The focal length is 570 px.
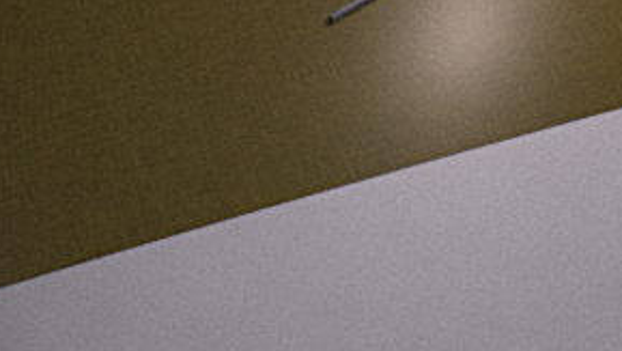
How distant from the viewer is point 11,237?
22.0 cm

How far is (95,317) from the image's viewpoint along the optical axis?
0.691 feet

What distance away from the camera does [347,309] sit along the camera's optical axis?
0.226m

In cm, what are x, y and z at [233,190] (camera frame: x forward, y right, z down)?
(24.4, -3.3, 0.6)

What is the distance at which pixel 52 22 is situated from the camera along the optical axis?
0.902 ft

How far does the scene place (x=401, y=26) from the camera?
0.998ft

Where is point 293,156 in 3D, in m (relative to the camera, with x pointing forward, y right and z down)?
(0.256, -0.008, -0.009)

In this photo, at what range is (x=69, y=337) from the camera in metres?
0.205

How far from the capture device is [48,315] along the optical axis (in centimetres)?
20.8

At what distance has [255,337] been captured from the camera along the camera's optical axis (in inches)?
8.51

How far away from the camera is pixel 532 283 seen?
24.3 centimetres
